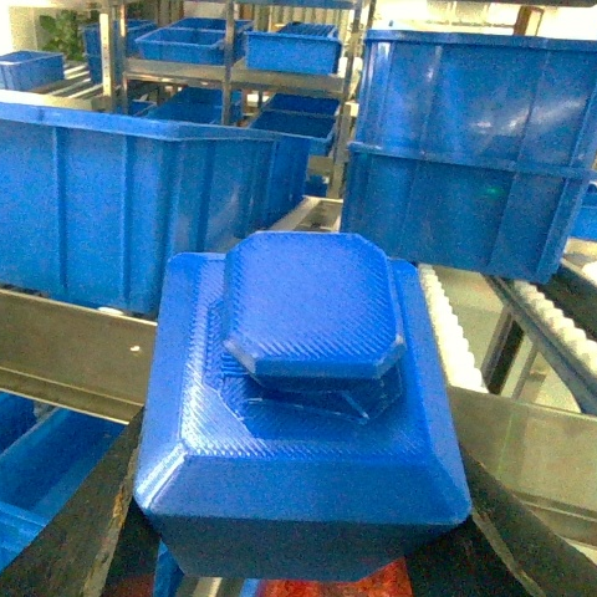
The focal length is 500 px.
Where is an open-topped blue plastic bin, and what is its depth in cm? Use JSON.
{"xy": [306, 403], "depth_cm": 6.7}
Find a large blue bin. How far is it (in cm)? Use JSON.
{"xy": [69, 204], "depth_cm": 44.4}
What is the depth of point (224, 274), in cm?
7.2
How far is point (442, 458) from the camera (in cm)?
6.5
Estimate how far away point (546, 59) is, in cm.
67.3
